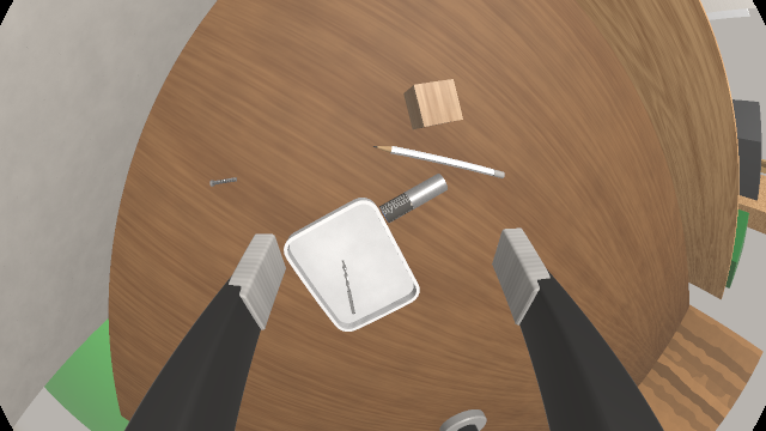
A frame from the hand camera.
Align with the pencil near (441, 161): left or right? right
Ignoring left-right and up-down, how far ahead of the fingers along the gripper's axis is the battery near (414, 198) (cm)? 13.5
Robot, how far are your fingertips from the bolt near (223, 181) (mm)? 202
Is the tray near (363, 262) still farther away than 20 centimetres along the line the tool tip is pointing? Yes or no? No.
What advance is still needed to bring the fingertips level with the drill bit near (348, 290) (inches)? 4.1
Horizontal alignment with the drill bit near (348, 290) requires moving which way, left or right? left
